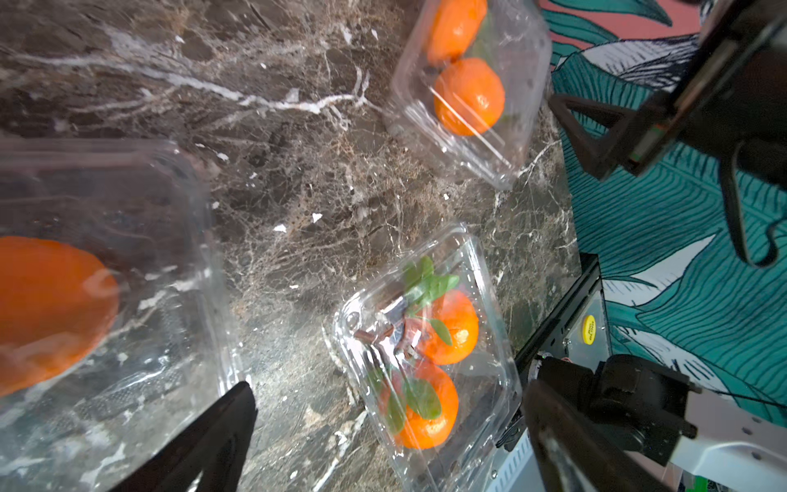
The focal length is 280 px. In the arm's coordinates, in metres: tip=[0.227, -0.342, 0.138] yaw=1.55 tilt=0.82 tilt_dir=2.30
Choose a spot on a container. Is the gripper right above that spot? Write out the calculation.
Container: pixel (419, 412)
Where the gripper would land: (277, 324)
Offset right in the image ≈ 0.076 m
Offset up in the image ≈ -0.055 m
Image right, in the arm's axes = (cos(yaw), sin(yaw)) = (cos(1.55), sin(1.55)) = (0.021, 1.000)
Image up, in the arm's axes = (-sin(yaw), cos(yaw)) = (-1.000, 0.021)
Move = offset right * image right + offset up * image up = 0.076 * (0.021, 1.000) + (-0.055) * (-1.000, 0.021) = (0.057, 0.075) m
Target = tip + move = (0.227, -0.342) + (0.057, 0.075) = (0.284, -0.267) m
Distance to move = sqrt(0.057^2 + 0.075^2) = 0.094 m
Lined up (within 0.02 m)? 0.094 >= 0.02, so no
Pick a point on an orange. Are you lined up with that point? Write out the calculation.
Orange: pixel (457, 26)
Where the gripper would land: (277, 324)
Offset right in the image ≈ 0.123 m
Offset up in the image ≈ 0.222 m
Image right, in the arm's axes = (cos(yaw), sin(yaw)) = (cos(1.55), sin(1.55)) = (0.021, 1.000)
Image up, in the arm's axes = (-sin(yaw), cos(yaw)) = (-1.000, 0.021)
Move = offset right * image right + offset up * image up = 0.123 * (0.021, 1.000) + 0.222 * (-1.000, 0.021) = (-0.219, 0.128) m
Target = tip + move = (0.227, -0.342) + (-0.219, 0.128) = (0.008, -0.214) m
Distance to move = sqrt((-0.219)^2 + 0.128^2) = 0.254 m
Lined up (within 0.02 m)? 0.254 >= 0.02, so no
